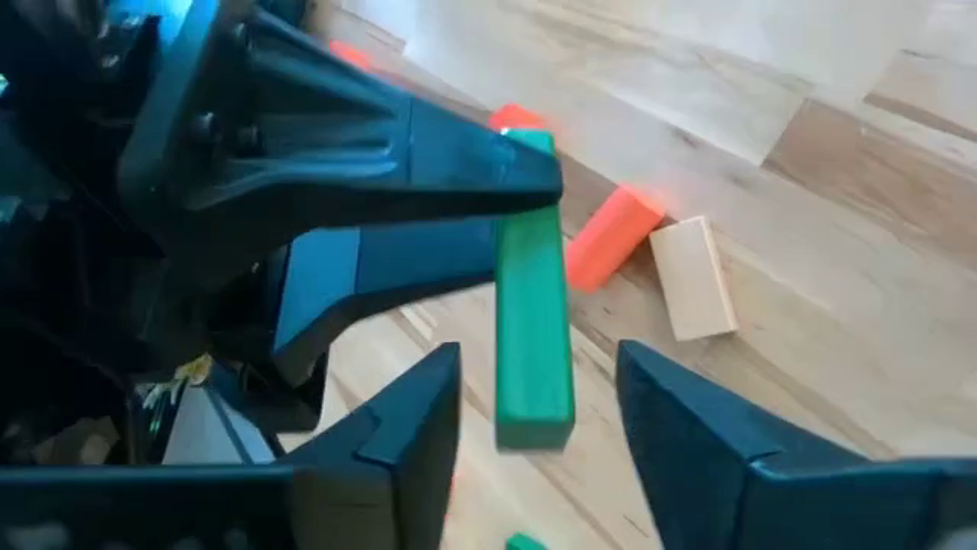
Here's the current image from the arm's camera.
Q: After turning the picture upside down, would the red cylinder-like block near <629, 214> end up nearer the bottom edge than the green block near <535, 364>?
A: yes
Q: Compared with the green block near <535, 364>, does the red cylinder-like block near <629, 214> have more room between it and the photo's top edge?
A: no
